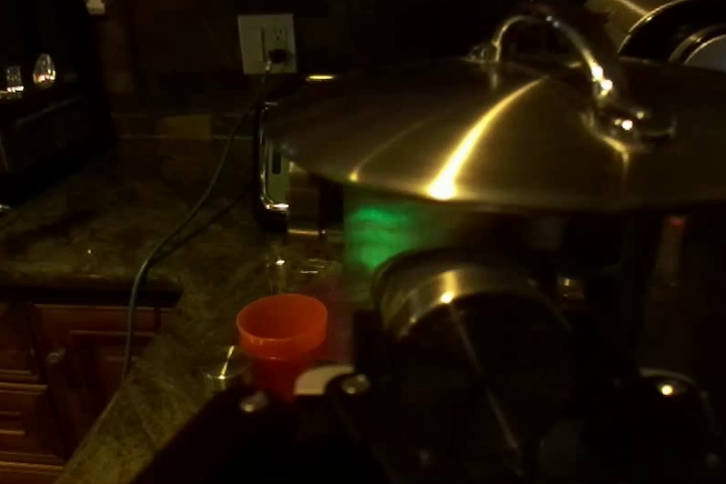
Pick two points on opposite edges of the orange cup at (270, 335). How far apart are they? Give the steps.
Real size ≈ 7.5 cm
Endpoints: (236, 318), (314, 357)
Size in pixels = sqrt((314 - 236)^2 + (357 - 318)^2) = 87 px
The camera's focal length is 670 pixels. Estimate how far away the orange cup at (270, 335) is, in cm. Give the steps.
Depth = focal length * real size / size in pixels = 670 * 7.5 / 87 = 57.8 cm
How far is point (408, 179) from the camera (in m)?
0.153
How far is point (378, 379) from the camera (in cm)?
12.9
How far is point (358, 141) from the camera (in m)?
0.172
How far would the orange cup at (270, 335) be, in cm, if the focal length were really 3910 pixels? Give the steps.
Depth = focal length * real size / size in pixels = 3910 * 7.5 / 87 = 337.1 cm
